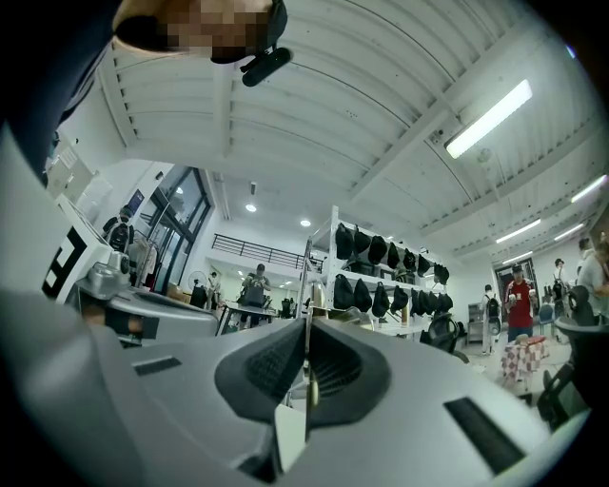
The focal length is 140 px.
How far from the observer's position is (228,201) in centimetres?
600.6

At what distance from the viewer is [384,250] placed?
1.150 metres

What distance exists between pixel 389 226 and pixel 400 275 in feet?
4.554

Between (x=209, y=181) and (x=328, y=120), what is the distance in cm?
525.0

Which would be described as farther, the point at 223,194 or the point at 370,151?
the point at 223,194

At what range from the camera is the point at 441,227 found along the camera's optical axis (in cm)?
228.1

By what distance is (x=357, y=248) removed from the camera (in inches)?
43.60

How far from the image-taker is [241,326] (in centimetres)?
255.1

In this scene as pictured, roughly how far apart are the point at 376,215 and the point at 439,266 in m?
1.341

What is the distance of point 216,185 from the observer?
5.149m

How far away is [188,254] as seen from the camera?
194.75 inches

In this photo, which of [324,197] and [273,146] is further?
[324,197]

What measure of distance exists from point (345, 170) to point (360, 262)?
1332mm

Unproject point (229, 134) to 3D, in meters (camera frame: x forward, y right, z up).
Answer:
(1.446, -0.994, 1.436)

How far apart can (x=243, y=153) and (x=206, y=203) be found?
5.326 metres

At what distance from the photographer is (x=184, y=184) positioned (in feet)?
12.008

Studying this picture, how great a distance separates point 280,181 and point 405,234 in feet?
8.954

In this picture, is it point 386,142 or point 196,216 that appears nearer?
point 386,142

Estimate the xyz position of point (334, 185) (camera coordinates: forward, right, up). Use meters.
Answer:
(2.130, 0.429, 0.955)

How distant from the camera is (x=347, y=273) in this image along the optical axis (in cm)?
102.1

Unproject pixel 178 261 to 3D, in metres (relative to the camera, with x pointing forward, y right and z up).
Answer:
(4.307, -4.806, -0.568)

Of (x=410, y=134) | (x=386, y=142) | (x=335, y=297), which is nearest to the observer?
(x=335, y=297)

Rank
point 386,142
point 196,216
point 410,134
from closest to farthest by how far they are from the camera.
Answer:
point 410,134
point 386,142
point 196,216
